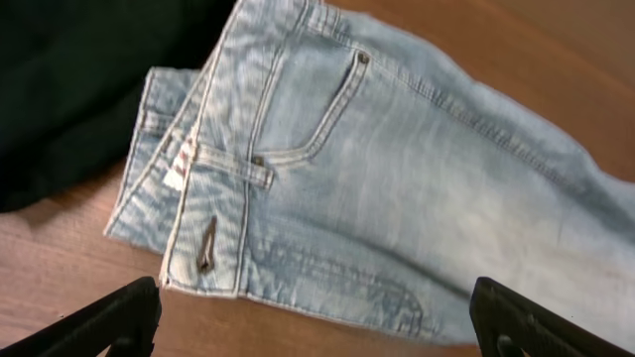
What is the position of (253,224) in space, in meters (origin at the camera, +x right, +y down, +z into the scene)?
(-0.040, 0.028, 0.197)

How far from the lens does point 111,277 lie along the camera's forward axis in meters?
0.198

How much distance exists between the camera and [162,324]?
19.9cm

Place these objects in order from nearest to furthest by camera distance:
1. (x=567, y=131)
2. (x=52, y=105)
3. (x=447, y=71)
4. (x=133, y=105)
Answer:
(x=52, y=105) < (x=133, y=105) < (x=447, y=71) < (x=567, y=131)

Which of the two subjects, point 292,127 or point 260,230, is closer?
point 260,230

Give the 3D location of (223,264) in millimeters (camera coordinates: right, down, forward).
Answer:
(-52, 47, 177)

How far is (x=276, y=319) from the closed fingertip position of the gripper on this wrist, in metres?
0.142

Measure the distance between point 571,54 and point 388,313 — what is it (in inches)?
16.02

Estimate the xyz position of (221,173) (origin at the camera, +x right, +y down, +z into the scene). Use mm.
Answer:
(-57, -4, 191)

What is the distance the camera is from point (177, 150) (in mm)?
187

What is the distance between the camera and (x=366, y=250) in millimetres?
243

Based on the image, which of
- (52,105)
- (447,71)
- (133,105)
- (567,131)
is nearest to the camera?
(52,105)

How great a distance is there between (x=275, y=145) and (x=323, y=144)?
1.41 inches

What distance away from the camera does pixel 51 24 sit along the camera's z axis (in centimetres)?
19.5

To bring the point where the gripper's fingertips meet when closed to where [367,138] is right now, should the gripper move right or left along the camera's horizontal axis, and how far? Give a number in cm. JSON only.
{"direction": "right", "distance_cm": 3.8}

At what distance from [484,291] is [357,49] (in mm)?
178

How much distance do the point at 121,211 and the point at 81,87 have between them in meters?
0.079

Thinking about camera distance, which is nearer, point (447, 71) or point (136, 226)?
point (136, 226)

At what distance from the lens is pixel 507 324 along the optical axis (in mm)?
78

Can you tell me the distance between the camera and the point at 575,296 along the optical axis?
30.4 centimetres

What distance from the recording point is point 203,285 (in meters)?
0.169

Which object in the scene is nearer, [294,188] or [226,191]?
[226,191]

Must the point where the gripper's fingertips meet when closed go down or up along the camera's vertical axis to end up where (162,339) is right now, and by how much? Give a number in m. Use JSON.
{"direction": "down", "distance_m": 0.065}

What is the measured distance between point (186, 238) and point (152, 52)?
0.410 ft

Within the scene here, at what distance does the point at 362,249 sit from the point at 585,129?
331mm

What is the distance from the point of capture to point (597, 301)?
0.310m

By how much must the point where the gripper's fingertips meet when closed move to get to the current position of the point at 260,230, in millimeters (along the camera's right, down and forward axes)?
(-35, -2, 104)
